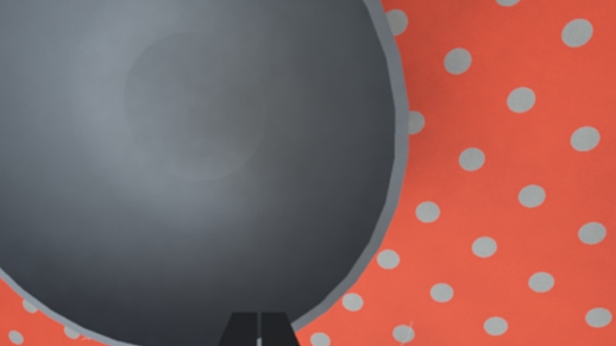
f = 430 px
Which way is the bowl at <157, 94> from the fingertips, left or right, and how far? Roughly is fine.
Left by 4 cm.
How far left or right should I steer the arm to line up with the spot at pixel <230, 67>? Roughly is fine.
Left by 1 cm.
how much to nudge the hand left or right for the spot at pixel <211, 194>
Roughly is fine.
Left by 2 cm.
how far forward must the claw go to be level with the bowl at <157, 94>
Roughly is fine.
About 8 cm.
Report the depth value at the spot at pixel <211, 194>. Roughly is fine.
About 17 cm.
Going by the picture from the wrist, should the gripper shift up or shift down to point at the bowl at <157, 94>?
Up.
